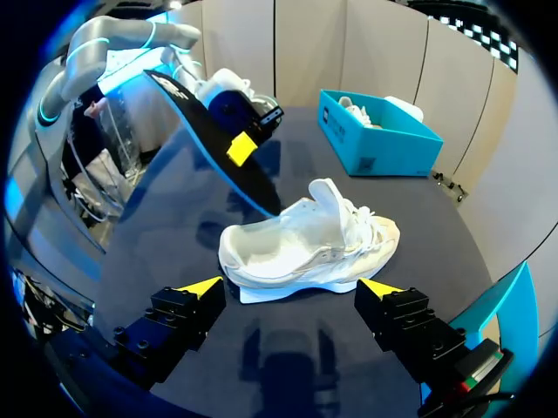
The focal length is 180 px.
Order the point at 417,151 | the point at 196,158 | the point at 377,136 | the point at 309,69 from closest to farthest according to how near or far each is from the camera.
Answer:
1. the point at 377,136
2. the point at 417,151
3. the point at 196,158
4. the point at 309,69

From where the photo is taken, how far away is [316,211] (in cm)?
23.1

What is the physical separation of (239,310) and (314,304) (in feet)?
0.376

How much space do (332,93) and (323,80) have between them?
1146 mm

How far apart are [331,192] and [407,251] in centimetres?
25.6

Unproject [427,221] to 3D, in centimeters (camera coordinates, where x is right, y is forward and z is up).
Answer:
(33.2, 35.7, -1.7)

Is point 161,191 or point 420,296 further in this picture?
point 161,191

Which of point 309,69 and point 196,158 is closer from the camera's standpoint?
point 196,158

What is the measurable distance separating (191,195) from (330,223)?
13.54 inches

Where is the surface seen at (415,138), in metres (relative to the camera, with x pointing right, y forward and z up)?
(0.314, 0.357, 0.194)

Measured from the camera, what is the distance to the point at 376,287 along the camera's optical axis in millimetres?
96

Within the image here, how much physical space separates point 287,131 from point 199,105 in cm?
47.4

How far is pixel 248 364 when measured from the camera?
0.190m

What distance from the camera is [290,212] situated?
0.789 ft

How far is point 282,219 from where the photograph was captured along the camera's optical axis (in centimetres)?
24.7

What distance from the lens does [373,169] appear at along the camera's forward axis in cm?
43.2

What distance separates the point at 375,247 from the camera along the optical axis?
24.1cm

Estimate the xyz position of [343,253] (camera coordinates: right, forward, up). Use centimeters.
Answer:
(6.1, 20.4, -4.6)

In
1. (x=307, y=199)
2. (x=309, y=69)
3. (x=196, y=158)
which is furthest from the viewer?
(x=309, y=69)

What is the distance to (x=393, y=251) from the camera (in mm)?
263

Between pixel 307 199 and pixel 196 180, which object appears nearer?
pixel 307 199

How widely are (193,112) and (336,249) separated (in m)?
0.217

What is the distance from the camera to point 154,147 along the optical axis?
1.839 m
